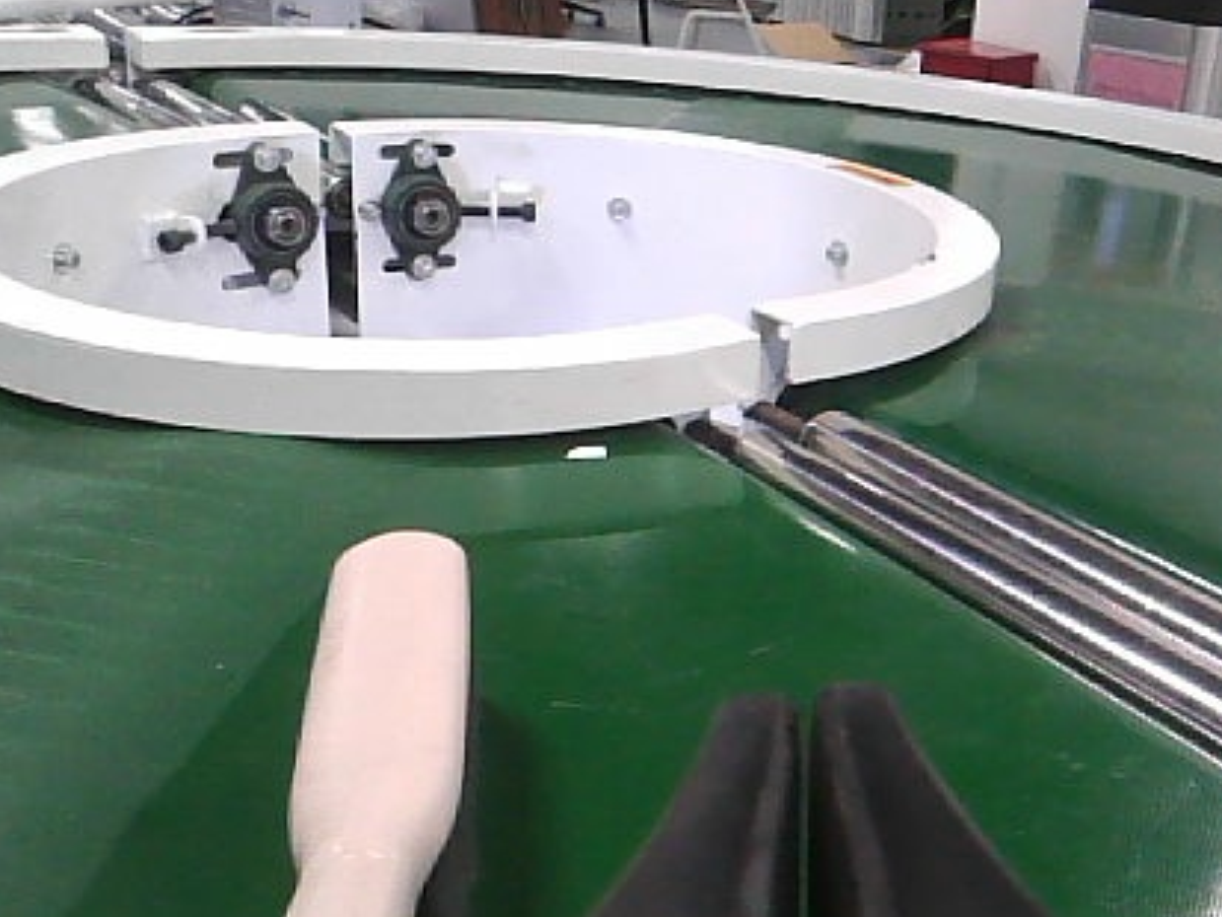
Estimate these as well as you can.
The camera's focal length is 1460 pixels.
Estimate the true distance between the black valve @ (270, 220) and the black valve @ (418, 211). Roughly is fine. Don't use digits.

one hundred fourteen millimetres

